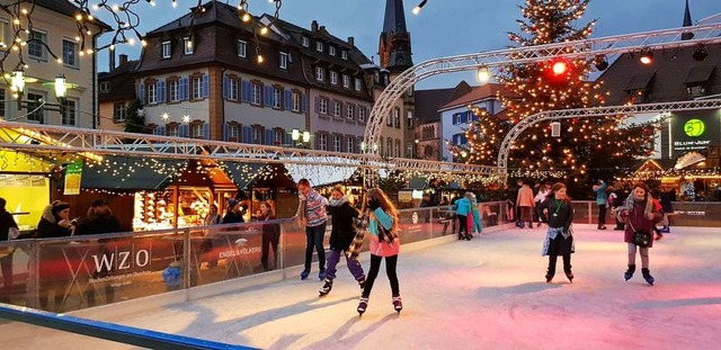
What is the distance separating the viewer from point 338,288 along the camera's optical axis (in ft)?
30.6

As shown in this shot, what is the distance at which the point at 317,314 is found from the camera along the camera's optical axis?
7383 mm

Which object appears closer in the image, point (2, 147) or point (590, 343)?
point (590, 343)

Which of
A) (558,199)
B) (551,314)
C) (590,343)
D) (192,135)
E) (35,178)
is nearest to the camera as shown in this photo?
(590,343)

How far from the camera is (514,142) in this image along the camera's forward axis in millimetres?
27281

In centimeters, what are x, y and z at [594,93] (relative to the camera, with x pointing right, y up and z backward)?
(1017, 353, -2720)

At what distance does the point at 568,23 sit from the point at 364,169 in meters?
13.5

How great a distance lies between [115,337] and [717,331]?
6183mm

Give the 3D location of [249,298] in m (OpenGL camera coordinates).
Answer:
(-1.52, -1.70, -8.58)

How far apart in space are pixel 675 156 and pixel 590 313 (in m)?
35.7

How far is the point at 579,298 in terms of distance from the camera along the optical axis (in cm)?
846

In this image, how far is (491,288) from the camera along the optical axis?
9359 mm

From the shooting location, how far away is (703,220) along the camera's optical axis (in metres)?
21.4

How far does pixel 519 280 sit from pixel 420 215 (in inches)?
224

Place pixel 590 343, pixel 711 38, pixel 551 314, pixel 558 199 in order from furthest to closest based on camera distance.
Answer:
pixel 711 38, pixel 558 199, pixel 551 314, pixel 590 343

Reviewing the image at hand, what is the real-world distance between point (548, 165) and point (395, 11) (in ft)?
140

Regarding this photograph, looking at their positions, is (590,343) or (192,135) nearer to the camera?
(590,343)

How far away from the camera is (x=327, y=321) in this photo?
22.9 ft

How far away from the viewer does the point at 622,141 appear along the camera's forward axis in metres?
26.4

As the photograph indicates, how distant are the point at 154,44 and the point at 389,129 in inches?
817

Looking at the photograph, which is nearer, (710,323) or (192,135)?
(710,323)

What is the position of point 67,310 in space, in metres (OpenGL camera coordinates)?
(-3.25, -1.50, -6.93)

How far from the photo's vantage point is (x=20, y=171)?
53.1 feet
